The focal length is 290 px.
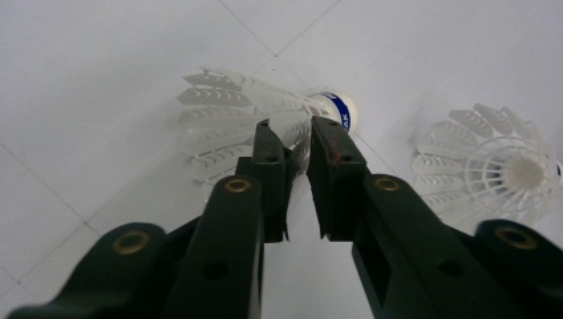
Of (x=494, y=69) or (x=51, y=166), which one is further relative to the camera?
(x=494, y=69)

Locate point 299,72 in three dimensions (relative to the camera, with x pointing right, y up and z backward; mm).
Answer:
(11, 48, -159)

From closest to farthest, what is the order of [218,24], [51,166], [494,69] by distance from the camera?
[51,166], [218,24], [494,69]

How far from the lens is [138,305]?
0.05 m

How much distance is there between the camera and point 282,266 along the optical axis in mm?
136

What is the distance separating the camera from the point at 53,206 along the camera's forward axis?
118mm

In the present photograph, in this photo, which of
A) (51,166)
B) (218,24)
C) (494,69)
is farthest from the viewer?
(494,69)

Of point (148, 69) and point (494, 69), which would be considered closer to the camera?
point (148, 69)

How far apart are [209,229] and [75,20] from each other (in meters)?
0.14

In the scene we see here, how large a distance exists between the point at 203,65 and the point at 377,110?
0.10 m

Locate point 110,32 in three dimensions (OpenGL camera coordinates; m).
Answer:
(-0.082, 0.061, -0.138)

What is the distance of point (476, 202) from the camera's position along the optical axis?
0.16m

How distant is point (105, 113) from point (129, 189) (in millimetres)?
37

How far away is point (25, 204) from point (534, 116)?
0.29 meters

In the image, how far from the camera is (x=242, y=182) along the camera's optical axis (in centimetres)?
7.9

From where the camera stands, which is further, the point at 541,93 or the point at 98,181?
the point at 541,93

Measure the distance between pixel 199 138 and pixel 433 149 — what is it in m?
0.12

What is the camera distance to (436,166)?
158mm

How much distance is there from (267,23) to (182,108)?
6.9 centimetres

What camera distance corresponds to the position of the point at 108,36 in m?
0.14

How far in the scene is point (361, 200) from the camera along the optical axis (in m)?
0.08

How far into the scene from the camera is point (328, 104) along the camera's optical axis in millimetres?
141

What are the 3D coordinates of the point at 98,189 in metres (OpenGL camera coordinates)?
(-0.079, -0.013, -0.124)
